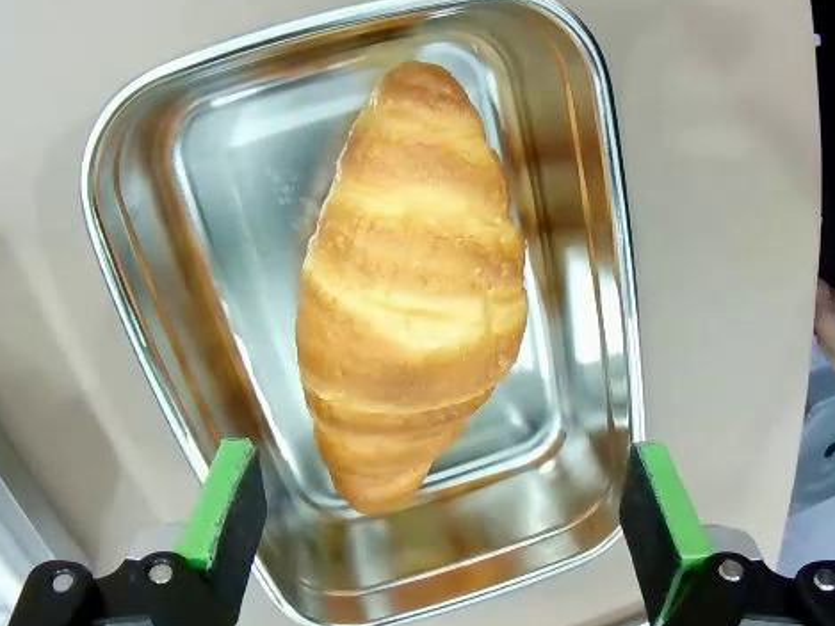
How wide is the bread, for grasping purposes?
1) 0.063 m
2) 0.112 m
1
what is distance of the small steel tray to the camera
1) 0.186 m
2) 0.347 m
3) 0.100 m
1
